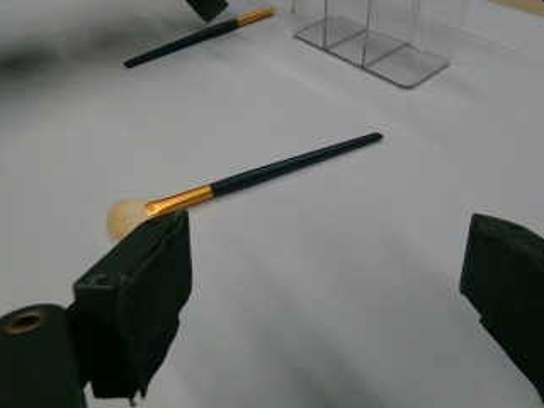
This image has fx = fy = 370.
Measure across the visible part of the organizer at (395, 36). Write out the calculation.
Actual size ≈ 11.1 cm
Edges: (313, 44), (454, 44)
Size in the image = 454 − 313 = 141 px
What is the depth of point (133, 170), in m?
0.225
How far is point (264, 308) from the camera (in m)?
0.162
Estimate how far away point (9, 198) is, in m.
0.216
